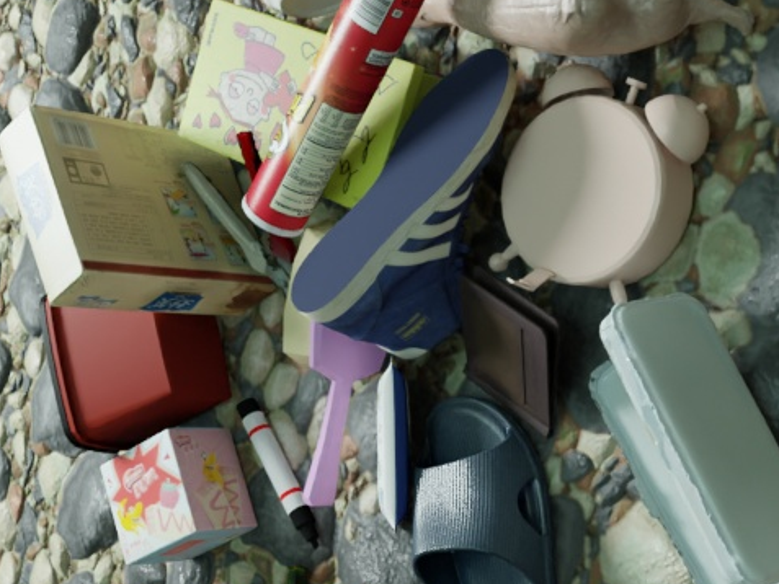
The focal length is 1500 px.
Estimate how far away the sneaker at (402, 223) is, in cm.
110.3
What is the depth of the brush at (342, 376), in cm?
118.1
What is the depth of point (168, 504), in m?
1.25
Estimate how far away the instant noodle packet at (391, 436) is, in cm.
115.4
